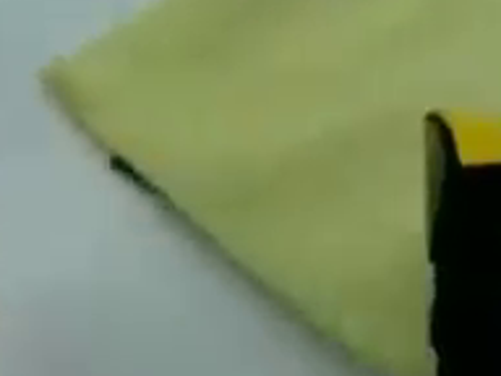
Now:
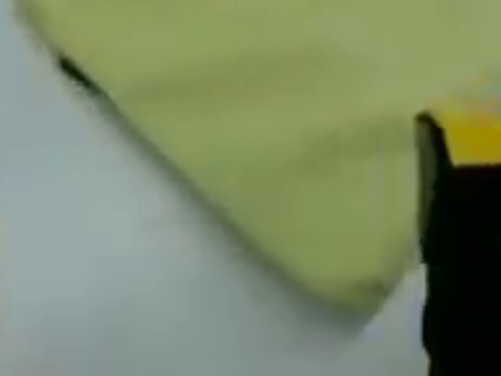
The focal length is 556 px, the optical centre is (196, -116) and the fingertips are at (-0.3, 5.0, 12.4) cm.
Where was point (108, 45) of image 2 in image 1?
[160, 129]
